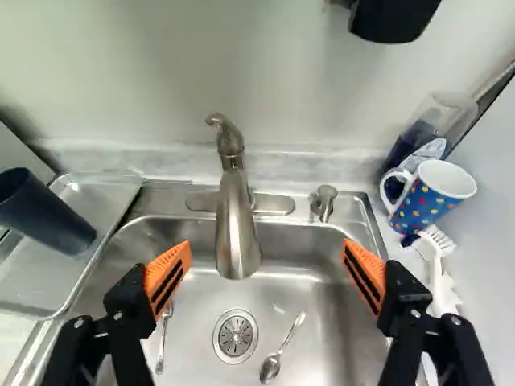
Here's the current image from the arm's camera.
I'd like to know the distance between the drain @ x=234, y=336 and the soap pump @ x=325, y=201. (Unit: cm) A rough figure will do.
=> Approximately 40 cm.
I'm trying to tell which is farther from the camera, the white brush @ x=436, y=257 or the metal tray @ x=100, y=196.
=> The metal tray.
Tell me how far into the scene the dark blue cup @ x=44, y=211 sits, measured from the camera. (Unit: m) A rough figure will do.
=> Approximately 0.31 m.
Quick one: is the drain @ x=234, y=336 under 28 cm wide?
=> Yes.
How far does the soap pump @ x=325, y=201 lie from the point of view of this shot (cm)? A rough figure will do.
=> Approximately 42 cm.
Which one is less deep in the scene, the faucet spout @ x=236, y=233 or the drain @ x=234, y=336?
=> The faucet spout.
